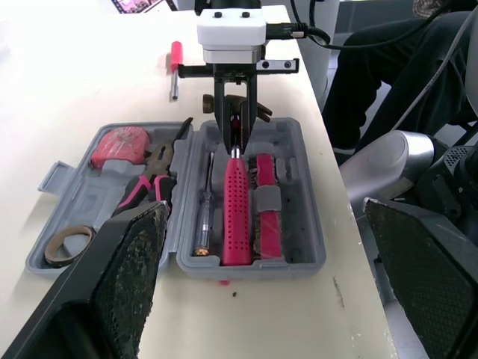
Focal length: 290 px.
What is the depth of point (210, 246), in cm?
25.7
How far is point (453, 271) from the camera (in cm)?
6.2
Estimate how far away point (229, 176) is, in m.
0.281
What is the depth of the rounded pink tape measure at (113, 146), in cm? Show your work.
True span ≈ 6.3 cm
Edge pixels: (95, 149), (149, 143)
Span in pixels = √((149 − 95)² + (149 − 143)²) = 54 px
Depth = focal length × true span ÷ span in pixels = 290 × 6.3 ÷ 54 = 33.8 cm
